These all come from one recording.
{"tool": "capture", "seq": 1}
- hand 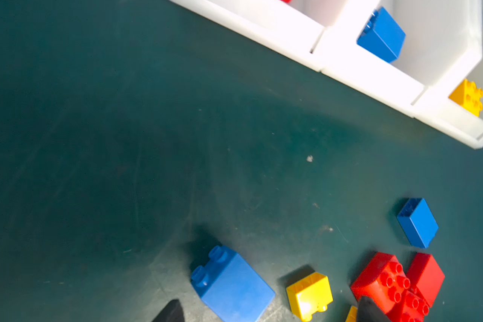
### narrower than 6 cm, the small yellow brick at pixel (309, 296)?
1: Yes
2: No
1

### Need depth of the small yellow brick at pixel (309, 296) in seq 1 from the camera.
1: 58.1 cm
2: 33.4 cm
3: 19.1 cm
3

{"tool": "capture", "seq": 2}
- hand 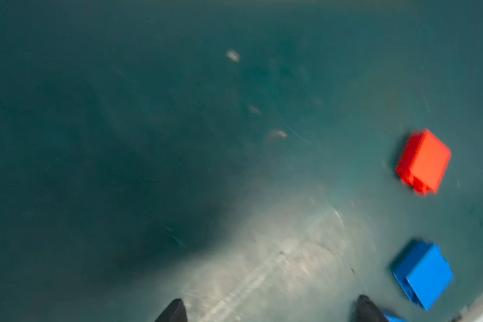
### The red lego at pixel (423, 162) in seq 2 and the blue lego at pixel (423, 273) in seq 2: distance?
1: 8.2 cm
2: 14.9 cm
1

